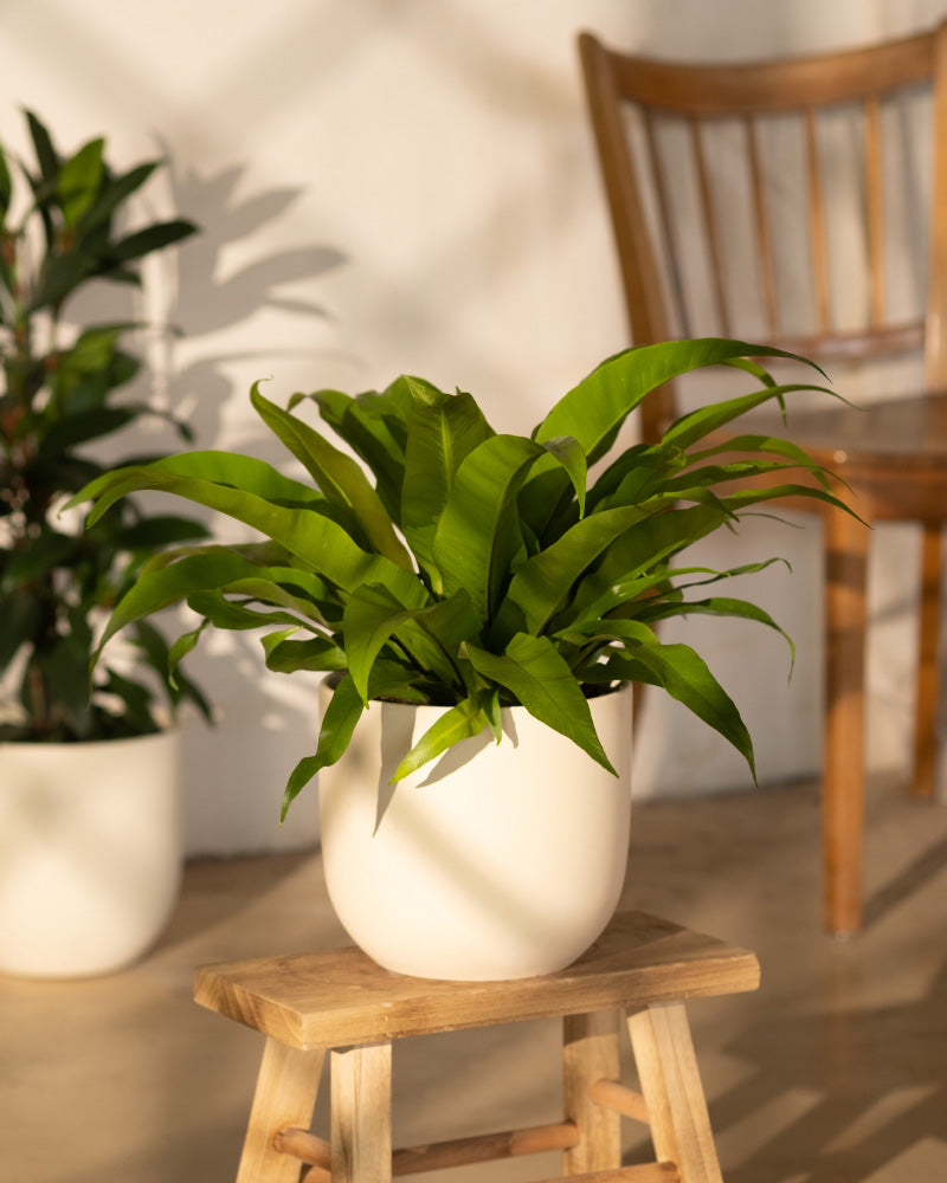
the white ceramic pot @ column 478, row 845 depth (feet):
4.7
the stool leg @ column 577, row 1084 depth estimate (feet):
5.6
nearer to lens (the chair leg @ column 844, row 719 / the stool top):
stool top
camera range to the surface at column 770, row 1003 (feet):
7.6
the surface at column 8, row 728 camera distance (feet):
8.0
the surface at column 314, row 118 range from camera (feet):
9.2
